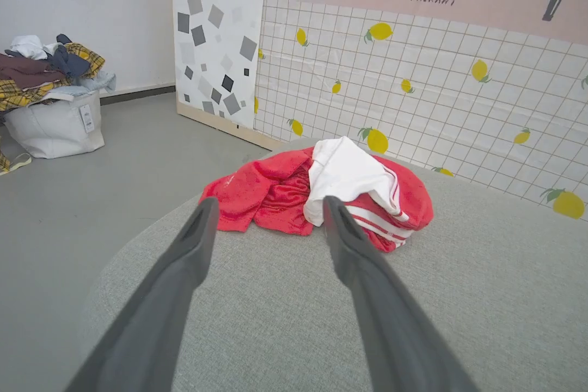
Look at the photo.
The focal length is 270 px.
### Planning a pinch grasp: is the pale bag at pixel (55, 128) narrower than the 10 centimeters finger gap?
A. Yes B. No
B

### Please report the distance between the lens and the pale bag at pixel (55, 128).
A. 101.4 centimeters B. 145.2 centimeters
A

